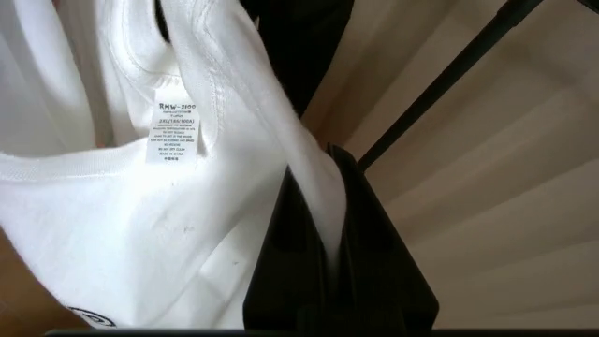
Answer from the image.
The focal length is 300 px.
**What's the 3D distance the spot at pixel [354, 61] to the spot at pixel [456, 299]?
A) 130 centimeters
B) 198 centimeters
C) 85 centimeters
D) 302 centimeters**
C

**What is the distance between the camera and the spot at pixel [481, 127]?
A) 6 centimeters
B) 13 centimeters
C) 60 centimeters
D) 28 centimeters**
C

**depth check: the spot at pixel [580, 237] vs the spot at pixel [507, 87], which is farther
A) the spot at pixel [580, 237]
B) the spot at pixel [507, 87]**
A

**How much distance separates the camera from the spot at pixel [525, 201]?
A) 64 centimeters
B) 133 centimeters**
A

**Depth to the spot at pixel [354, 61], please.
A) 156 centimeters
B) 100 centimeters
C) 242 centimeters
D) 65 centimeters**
D

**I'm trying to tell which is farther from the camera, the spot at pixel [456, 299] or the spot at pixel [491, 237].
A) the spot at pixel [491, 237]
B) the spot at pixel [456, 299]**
B

